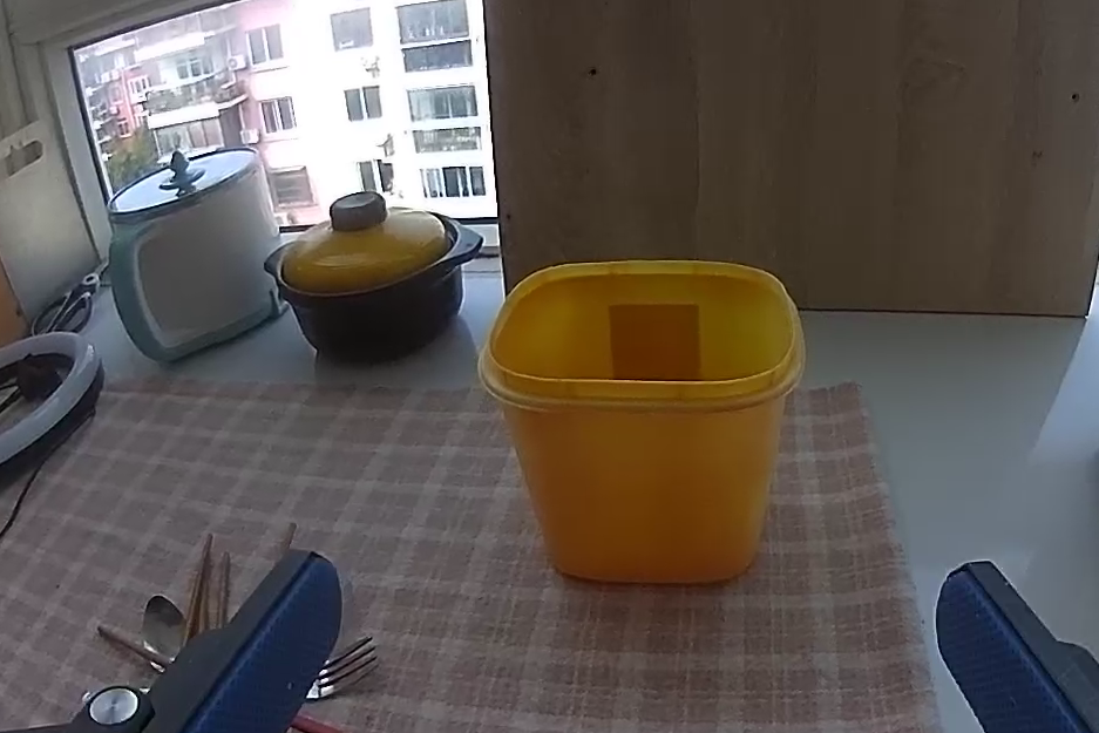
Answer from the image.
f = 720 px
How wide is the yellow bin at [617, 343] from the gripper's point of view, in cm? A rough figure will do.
To grasp the yellow bin at [617, 343], the gripper must open about 12 cm.
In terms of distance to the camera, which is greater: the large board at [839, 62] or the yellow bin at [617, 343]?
When the large board at [839, 62] and the yellow bin at [617, 343] are compared by camera distance, the farther is the large board.
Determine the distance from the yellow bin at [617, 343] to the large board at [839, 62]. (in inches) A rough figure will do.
The Euclidean distance from the yellow bin at [617, 343] to the large board at [839, 62] measures 12 in.
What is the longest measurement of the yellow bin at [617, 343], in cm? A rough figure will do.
The longest measurement of the yellow bin at [617, 343] is around 17 cm.
